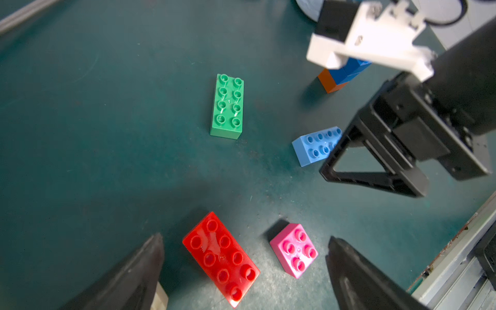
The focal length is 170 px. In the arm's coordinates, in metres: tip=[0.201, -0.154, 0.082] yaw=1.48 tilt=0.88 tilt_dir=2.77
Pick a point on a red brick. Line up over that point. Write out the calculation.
Red brick: at (221, 257)
Going straight down, the gripper lands at: (226, 240)
Gap right in the picture ≈ -0.002 m
Gap up in the picture ≈ -0.012 m
Picture right, in the arm's axes = (cos(yaw), sin(yaw)) = (cos(1.48), sin(1.48)) = (0.091, 0.996)
Picture up, in the arm's axes = (-sin(yaw), cos(yaw)) = (-0.996, 0.091)
Move = gap right × picture right + gap up × picture up = -0.002 × (0.091, 0.996) + (-0.012) × (-0.996, 0.091) = (0.012, -0.003) m
New position = tip + move = (0.201, -0.154) + (0.012, -0.003) = (0.213, -0.157) m
Distance to move = √(0.012² + (-0.003)²) = 0.012 m
Lined up before moving (within 0.02 m)? 0.012 < 0.02, so yes
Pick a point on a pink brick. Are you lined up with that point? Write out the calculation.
Pink brick: at (294, 249)
Going straight down, the gripper lands at: (226, 240)
Gap right in the picture ≈ 0.062 m
Gap up in the picture ≈ -0.009 m
Picture right, in the arm's axes = (cos(yaw), sin(yaw)) = (cos(1.48), sin(1.48)) = (0.091, 0.996)
Picture up, in the arm's axes = (-sin(yaw), cos(yaw)) = (-0.996, 0.091)
Move = gap right × picture right + gap up × picture up = 0.062 × (0.091, 0.996) + (-0.009) × (-0.996, 0.091) = (0.015, 0.061) m
New position = tip + move = (0.201, -0.154) + (0.015, 0.061) = (0.216, -0.093) m
Distance to move = √(0.015² + 0.061²) = 0.063 m
Lined up (within 0.02 m)? 0.063 ≥ 0.02, so no
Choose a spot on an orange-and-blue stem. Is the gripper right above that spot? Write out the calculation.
Orange-and-blue stem: at (341, 75)
Going straight down, the gripper lands at: (226, 240)
Gap right in the picture ≈ 0.153 m
Gap up in the picture ≈ 0.189 m
Picture right, in the arm's axes = (cos(yaw), sin(yaw)) = (cos(1.48), sin(1.48)) = (0.091, 0.996)
Picture up, in the arm's axes = (-sin(yaw), cos(yaw)) = (-0.996, 0.091)
Move = gap right × picture right + gap up × picture up = 0.153 × (0.091, 0.996) + 0.189 × (-0.996, 0.091) = (-0.174, 0.170) m
New position = tip + move = (0.201, -0.154) + (-0.174, 0.170) = (0.027, 0.016) m
Distance to move = √((-0.174)² + 0.170²) = 0.243 m
Lined up (within 0.02 m)? 0.243 ≥ 0.02, so no
